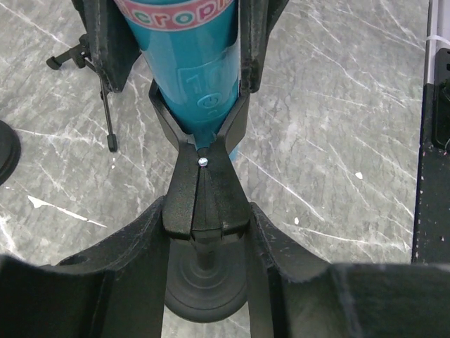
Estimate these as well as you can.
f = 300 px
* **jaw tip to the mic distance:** 3.4 inches
